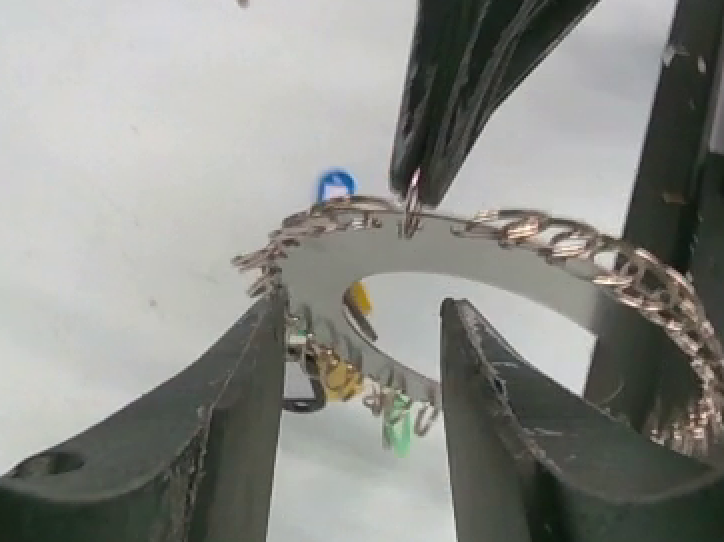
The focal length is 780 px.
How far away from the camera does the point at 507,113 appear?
52.7 centimetres

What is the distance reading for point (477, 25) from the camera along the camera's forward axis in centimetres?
16.0

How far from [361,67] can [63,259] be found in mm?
239

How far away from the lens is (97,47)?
1.850ft

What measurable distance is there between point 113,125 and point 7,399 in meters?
0.195

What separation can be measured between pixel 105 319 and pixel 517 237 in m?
0.331

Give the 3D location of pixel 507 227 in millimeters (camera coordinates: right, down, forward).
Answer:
(35, -11, 189)

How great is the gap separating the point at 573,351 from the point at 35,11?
18.19 inches

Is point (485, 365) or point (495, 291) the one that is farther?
point (495, 291)

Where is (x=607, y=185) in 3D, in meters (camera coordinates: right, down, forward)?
(0.157, -0.055, 0.498)

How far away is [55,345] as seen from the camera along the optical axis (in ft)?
1.479

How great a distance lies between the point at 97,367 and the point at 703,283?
354mm

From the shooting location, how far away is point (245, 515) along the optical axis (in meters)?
0.106

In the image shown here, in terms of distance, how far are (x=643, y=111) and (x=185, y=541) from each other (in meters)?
0.517

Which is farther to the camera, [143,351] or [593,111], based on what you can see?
[593,111]

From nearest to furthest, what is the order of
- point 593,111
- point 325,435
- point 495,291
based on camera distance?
1. point 325,435
2. point 495,291
3. point 593,111

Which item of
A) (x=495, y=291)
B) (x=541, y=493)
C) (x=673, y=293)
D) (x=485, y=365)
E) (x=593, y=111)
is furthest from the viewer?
(x=593, y=111)

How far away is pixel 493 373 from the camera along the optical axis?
0.106m

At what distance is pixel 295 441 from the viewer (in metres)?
0.422

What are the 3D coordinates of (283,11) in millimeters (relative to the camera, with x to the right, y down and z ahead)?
(-60, -195, 577)

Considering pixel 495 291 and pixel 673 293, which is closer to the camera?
pixel 673 293

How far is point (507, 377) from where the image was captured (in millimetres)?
105

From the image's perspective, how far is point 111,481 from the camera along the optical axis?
0.069 metres
